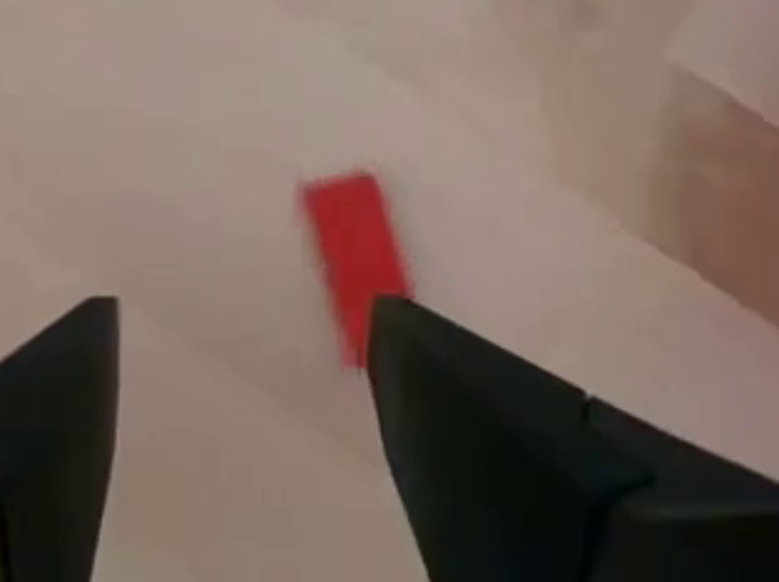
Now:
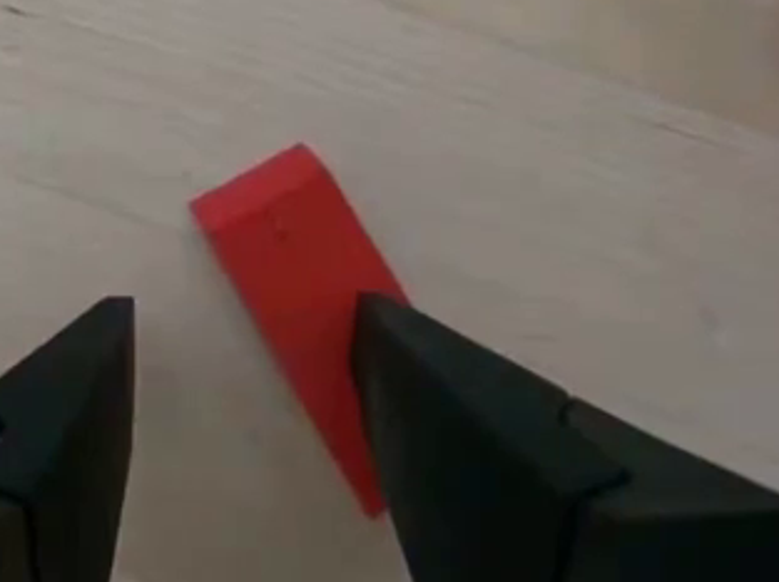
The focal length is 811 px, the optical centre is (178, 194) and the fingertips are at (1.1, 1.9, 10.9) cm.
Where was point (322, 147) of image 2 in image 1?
[386, 173]
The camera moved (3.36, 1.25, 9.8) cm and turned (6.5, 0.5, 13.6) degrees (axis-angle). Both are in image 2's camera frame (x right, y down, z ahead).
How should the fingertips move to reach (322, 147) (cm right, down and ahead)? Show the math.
Match in image 1: (386, 173)
Lens distortion: small
Without the rotation = (386, 173) rotated by (-6.5, -0.5, -13.6) degrees = (379, 217)
Parallax in y = 217 - 147 = 70 px
Pixels from centre = 217 - 194 = 23 px
Depth = (focal length * move down - pixels from centre * move ahead) / parallax = (811 * 1.25 - 23 * 9.8) / 70 = (1013.75 - 225.4) / 70 = 788.35 / 70 = 11.3 cm
Right of the camera = (x - centre x) * depth / focal length = (322 - 178) * 11.3 / 811 = 2.0 cm
Down from the camera = (y - centre y) * depth / focal length = (147 - 194) * 11.3 / 811 = -0.7 cm
From the fingertips = (right, down, depth) - fingertips = (2.0, -0.7, 11.3) - (1.1, 1.9, 10.9) = (0.9, -2.6, 0.4) cm
Is that point where the fingertips would close? no
